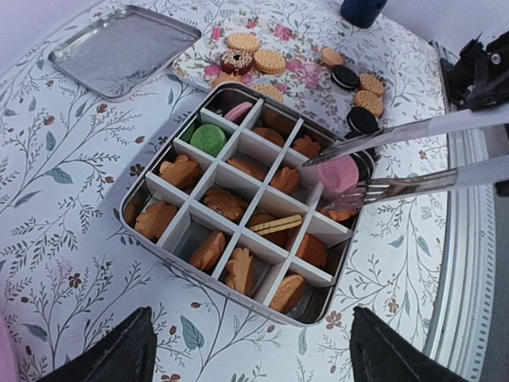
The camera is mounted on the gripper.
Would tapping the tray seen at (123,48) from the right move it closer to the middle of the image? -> No
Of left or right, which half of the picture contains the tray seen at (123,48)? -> Left
